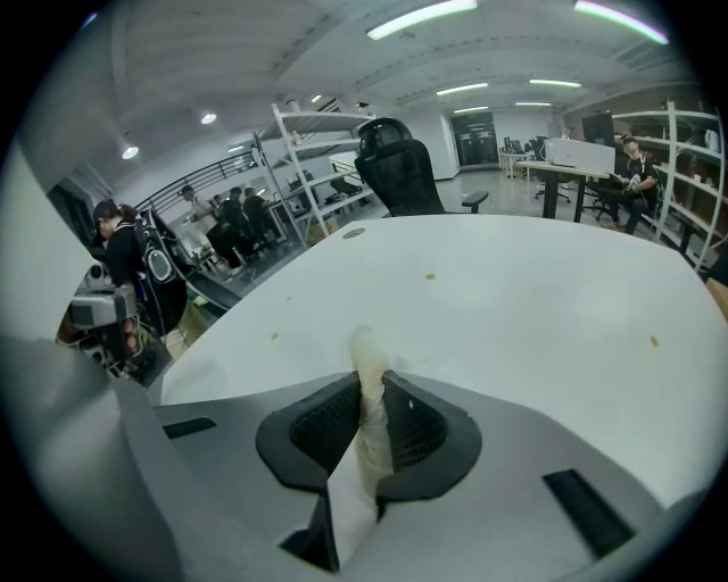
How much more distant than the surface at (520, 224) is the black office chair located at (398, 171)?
47.4 cm.
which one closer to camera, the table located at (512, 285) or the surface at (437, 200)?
The table located at (512, 285).
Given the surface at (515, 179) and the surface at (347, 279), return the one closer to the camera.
The surface at (347, 279).
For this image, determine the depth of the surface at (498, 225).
24.1 cm.
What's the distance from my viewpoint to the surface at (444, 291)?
16.8 cm.
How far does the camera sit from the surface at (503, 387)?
8.5 cm.
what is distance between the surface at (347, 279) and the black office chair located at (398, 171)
71.9 cm.
